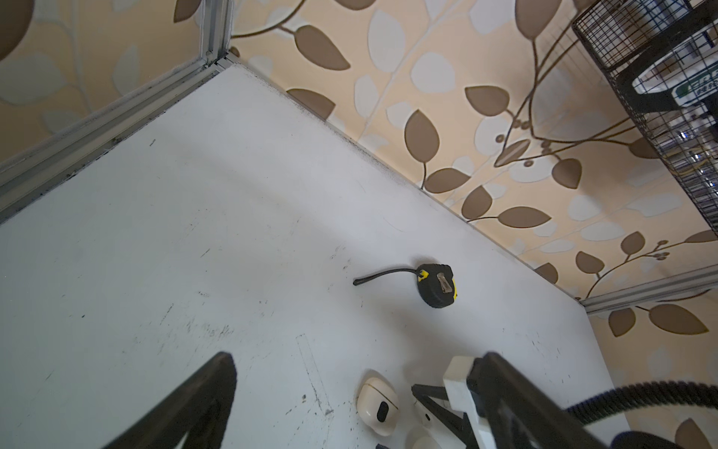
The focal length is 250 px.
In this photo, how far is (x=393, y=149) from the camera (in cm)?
57.3

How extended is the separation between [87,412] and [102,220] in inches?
6.29

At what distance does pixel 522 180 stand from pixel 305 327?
0.546 metres

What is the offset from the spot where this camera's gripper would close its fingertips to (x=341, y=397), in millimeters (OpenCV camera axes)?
(-19, 137, 198)

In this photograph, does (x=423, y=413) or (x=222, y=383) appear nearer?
(x=222, y=383)

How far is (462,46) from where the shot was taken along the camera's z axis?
41.7 cm

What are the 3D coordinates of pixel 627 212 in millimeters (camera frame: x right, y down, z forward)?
(606, -26, 563)

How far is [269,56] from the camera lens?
19.35 inches

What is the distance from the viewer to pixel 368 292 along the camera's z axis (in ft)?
1.251

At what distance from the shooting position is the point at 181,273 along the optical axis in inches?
10.57

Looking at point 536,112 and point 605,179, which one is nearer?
point 536,112

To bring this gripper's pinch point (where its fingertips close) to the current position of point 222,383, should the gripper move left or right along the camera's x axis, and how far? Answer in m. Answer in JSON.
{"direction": "left", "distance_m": 0.046}

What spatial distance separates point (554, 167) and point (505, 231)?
7.69 inches

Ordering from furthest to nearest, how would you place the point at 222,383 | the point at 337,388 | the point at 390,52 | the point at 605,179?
the point at 605,179 → the point at 390,52 → the point at 337,388 → the point at 222,383

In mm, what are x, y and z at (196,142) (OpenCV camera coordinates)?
(-227, -108, 350)

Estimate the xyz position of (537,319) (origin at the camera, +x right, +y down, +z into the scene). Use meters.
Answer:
(0.428, 0.211, 0.597)

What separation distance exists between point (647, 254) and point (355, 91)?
0.814 m

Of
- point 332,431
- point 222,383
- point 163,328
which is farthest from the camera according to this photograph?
point 332,431

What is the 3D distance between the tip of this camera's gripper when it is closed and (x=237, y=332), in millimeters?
226

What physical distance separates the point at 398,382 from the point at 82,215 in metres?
0.398

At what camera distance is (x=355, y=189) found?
475 mm

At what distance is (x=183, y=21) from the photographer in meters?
0.405

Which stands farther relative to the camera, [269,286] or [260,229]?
[260,229]

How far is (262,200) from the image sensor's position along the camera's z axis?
36.1 cm

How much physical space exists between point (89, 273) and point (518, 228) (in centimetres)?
79.4

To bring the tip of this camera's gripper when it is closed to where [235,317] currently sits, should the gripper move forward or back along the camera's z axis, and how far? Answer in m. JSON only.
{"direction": "forward", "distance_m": 0.181}

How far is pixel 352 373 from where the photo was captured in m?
0.312
